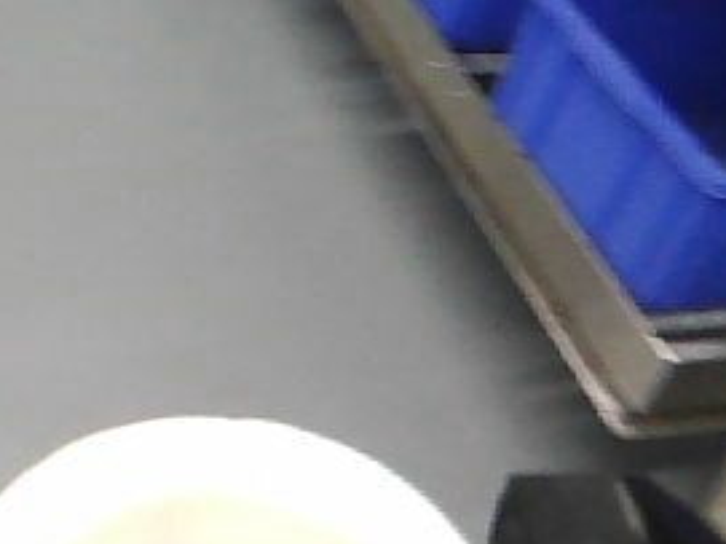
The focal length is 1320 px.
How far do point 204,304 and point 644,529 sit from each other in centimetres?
152.9

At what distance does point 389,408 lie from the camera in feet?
5.104

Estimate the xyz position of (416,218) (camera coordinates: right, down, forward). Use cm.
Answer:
(7.2, -7.3, 180.5)

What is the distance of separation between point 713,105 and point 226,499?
4.934 feet

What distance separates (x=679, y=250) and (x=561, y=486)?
1.121 m

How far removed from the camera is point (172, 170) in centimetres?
179.6

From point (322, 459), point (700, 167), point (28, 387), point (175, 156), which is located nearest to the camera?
point (322, 459)

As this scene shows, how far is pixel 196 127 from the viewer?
6.135ft

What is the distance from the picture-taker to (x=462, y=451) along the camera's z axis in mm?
1529

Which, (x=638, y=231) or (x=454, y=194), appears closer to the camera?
(x=638, y=231)

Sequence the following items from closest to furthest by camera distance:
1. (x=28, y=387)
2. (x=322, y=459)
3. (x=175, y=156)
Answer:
1. (x=322, y=459)
2. (x=28, y=387)
3. (x=175, y=156)

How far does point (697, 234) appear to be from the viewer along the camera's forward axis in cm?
118.7

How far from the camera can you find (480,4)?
1504 millimetres

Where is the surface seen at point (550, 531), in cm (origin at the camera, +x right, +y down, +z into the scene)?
(1.5, 2.1, 11.3)

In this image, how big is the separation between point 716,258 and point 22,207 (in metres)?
0.896

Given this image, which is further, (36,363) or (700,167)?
(36,363)

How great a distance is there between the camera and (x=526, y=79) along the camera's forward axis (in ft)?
4.611

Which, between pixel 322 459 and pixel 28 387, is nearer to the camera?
pixel 322 459

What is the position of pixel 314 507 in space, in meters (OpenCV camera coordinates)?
(-0.004, 0.020, 0.113)

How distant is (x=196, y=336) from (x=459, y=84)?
0.429 m

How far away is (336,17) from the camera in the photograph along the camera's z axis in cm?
211.8

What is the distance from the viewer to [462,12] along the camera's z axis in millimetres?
1509

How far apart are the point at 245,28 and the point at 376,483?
78.80 inches
